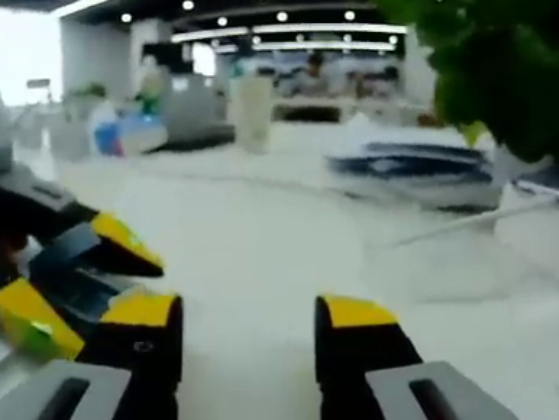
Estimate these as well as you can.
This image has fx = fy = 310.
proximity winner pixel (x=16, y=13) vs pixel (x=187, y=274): pixel (x=187, y=274)
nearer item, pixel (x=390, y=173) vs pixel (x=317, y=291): pixel (x=317, y=291)
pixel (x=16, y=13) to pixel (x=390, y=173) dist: 538.1 cm
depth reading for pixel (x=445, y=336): 12.8 cm
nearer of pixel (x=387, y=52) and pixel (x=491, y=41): pixel (x=491, y=41)
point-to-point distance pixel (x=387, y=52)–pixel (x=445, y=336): 587.5 cm
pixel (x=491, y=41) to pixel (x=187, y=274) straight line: 27.0 cm
